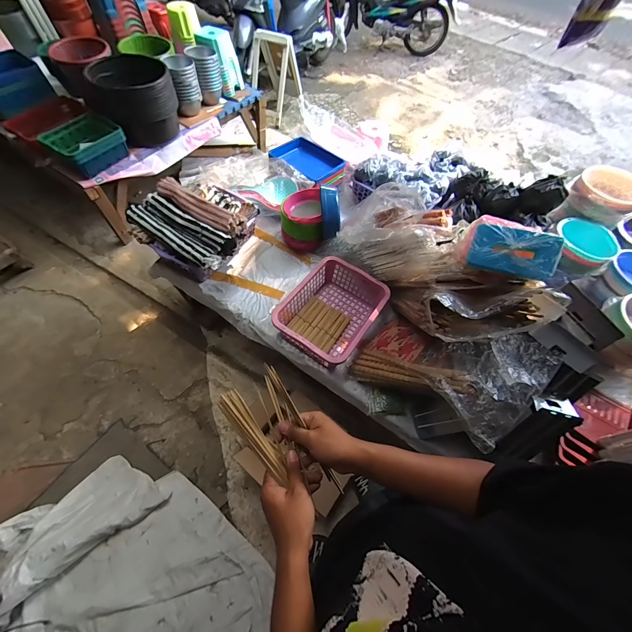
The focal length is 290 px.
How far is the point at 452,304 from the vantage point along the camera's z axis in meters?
0.74

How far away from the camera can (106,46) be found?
1.56 meters

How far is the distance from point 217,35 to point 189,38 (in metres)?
0.22

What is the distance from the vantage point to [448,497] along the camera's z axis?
0.38 meters

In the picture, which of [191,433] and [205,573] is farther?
[191,433]

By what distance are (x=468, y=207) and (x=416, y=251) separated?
1.417ft

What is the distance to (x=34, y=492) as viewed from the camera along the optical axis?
1.09m

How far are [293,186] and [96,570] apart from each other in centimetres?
163.2

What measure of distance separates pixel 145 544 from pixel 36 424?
2.440 ft

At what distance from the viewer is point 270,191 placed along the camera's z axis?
128.5cm

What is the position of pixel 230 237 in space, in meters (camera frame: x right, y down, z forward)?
(-0.307, -0.281, 1.027)

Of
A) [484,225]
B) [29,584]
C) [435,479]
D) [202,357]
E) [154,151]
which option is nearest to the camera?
[435,479]

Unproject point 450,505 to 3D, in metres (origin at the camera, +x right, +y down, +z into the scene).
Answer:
(0.179, 0.251, 0.379)

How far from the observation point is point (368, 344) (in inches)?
42.77

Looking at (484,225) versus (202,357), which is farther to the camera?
(202,357)

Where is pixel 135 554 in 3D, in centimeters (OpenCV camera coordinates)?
(-63.9, 84.4, 101.4)

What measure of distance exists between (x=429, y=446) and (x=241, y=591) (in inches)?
32.38

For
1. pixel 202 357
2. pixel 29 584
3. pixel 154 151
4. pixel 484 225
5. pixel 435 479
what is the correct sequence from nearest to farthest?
pixel 435 479
pixel 484 225
pixel 29 584
pixel 202 357
pixel 154 151

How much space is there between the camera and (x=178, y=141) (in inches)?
66.78

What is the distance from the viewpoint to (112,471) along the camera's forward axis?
1128mm

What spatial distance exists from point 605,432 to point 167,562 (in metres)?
1.56

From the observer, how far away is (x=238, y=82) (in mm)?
1908
